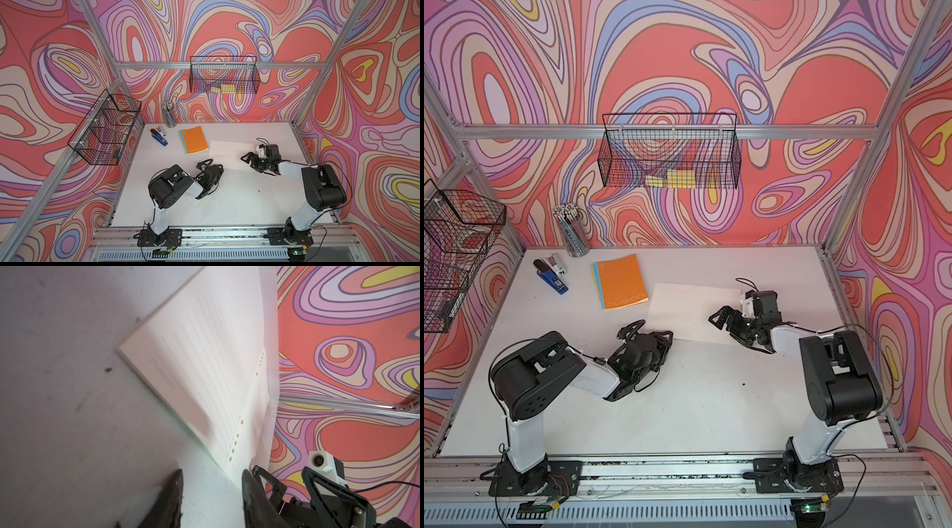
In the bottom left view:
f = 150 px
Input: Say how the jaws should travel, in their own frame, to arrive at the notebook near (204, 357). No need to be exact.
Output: 0 cm left, 6 cm up and 4 cm forward.
